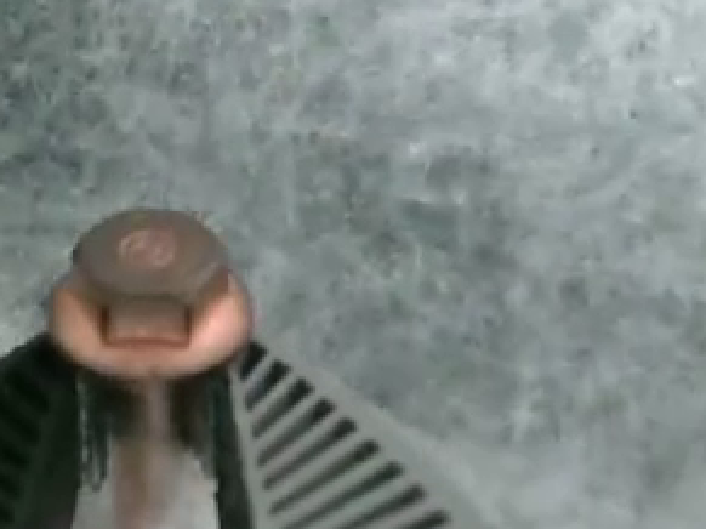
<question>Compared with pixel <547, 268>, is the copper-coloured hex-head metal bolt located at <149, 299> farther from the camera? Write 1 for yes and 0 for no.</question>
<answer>0</answer>
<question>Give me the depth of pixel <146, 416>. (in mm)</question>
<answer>114 millimetres</answer>
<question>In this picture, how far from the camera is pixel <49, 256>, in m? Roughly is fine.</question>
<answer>0.15 metres</answer>
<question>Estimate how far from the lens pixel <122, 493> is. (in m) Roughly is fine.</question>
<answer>0.12 metres</answer>
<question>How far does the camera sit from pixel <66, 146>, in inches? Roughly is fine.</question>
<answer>6 inches</answer>
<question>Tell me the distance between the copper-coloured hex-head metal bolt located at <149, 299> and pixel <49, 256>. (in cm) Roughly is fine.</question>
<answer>5 centimetres</answer>
